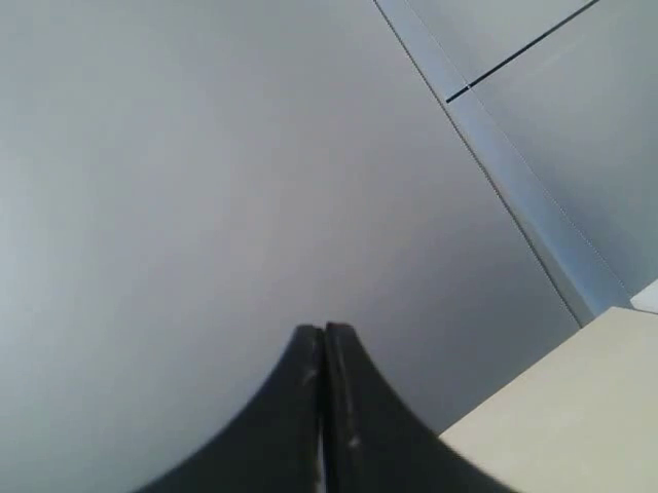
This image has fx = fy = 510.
How far off is the surface at <61, 149> from the surface at <108, 213>? A rough figure will do. Don't use digits.

twelve centimetres

the depth at the surface at <70, 240>? A rough figure will do. Don't use digits.

seventy centimetres

What's the z-distance of the surface at <61, 149> from the camera? A rough figure will do. Don't use digits.

seventy-two centimetres

So how far away from us is the surface at <247, 333> in this picture? A rough figure will do. Don't use digits.

sixty-nine centimetres

Depth estimate for the surface at <342, 24>, please. A rough figure will do. Don't use digits.

seventy-nine centimetres

The surface at <468, 60> — depth? A rough figure will do. Don't use digits.

eighty centimetres

Camera distance of the surface at <374, 151>? A rough figure will do. Don't use digits.

seventy-six centimetres

